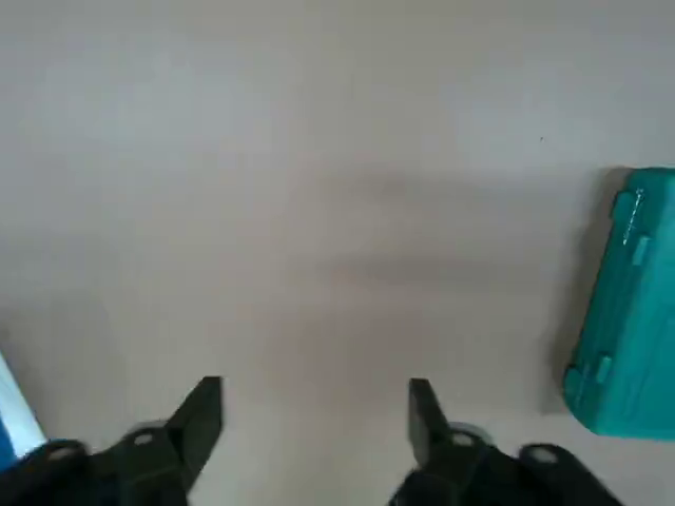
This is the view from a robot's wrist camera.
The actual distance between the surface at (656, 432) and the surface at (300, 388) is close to 46.1 centimetres.
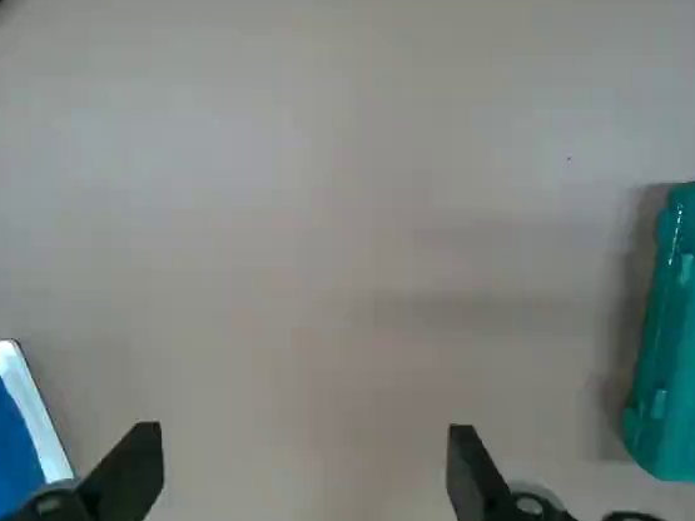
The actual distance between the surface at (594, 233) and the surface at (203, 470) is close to 57.5 centimetres.
